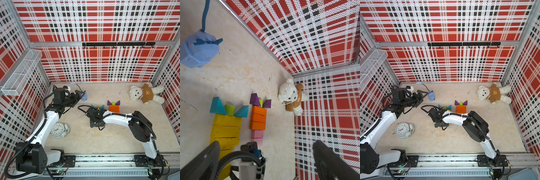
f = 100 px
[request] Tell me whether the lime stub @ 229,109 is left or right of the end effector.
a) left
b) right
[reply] a
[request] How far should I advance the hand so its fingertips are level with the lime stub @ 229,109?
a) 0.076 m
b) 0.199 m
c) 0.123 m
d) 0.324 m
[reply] b
